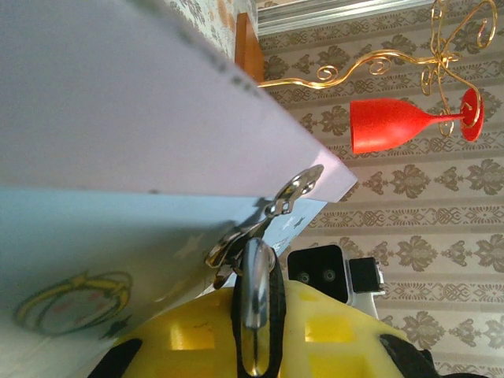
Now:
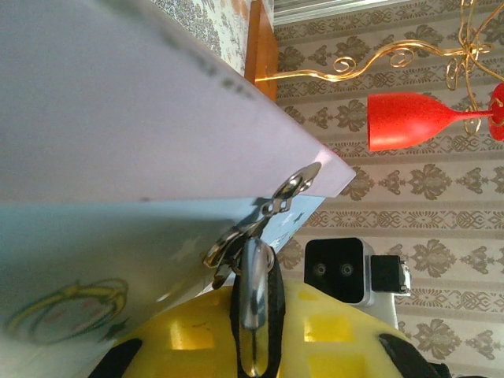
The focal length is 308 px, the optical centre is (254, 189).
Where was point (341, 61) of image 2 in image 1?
[324, 70]
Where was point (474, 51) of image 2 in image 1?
[444, 60]
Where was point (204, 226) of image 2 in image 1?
moved
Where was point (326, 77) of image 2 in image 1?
[310, 85]
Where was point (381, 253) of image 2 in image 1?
[366, 252]
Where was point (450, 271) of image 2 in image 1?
[433, 265]
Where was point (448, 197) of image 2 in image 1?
[427, 195]
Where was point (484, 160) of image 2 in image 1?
[459, 159]
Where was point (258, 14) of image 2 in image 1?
[245, 26]
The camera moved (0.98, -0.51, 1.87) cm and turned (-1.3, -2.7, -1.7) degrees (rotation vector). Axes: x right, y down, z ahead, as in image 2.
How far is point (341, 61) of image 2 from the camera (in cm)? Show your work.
Same point in image 1: (324, 70)
Lens distortion: small
Corrected for the turn = (324, 70) rotated by (1.3, 2.7, 1.7) degrees = (344, 63)
Parallax in x = 344 - 341 = 3 px, too small to triangulate
Estimated depth ≈ 49.7 cm
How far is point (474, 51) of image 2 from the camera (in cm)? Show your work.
Same point in image 1: (444, 60)
Lens distortion: small
Corrected for the turn = (444, 60) rotated by (1.3, 2.7, 1.7) degrees = (471, 54)
Parallax in x = 471 - 474 = -3 px, too small to triangulate
Estimated depth ≈ 43.4 cm
